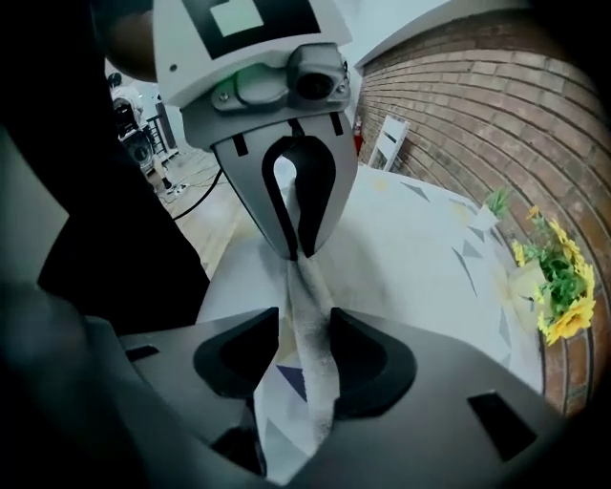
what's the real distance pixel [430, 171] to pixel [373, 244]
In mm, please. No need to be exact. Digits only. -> 654
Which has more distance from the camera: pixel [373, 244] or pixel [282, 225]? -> pixel [373, 244]
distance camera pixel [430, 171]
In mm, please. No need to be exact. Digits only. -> 493
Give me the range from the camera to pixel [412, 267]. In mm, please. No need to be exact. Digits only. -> 149
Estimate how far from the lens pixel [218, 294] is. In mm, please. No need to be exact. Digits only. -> 119
